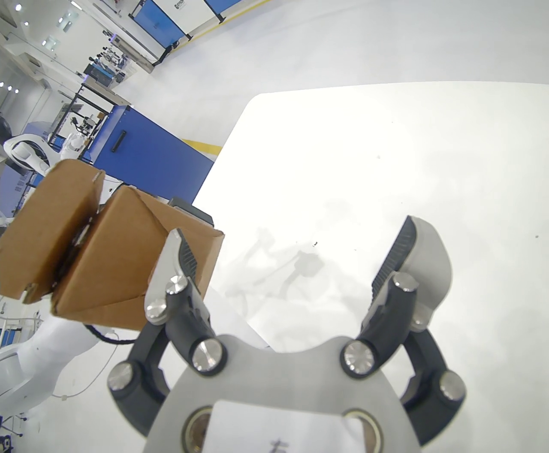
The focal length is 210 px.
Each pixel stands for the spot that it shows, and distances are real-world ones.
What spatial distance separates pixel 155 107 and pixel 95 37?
2.98 meters

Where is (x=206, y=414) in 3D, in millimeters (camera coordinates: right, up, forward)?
(-19, -49, 47)

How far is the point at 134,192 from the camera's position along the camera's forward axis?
0.13 metres

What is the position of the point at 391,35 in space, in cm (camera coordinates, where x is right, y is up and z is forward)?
(75.3, 126.2, 139.9)

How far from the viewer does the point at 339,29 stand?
1.73 meters

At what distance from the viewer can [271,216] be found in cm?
48.2

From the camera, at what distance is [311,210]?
1.423 feet

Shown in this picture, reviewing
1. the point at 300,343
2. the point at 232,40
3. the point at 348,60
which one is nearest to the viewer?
the point at 300,343

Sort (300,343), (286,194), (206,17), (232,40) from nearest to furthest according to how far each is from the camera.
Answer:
(300,343) → (286,194) → (232,40) → (206,17)

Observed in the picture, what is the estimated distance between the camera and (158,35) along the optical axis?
15.426ft

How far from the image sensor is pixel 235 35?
9.733 feet

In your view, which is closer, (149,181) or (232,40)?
(149,181)

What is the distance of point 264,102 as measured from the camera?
671 mm

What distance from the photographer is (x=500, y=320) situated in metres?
0.24

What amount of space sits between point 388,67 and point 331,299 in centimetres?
158.6

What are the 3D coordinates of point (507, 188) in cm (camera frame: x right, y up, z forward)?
(31.7, 3.6, 28.1)

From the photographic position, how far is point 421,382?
0.07 meters

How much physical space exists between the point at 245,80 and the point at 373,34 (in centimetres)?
134.8

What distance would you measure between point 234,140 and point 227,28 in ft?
13.00

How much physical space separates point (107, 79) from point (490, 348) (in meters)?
7.51

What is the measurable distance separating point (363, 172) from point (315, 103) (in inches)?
10.52

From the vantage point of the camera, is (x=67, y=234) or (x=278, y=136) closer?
(x=67, y=234)

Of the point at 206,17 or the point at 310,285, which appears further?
the point at 206,17
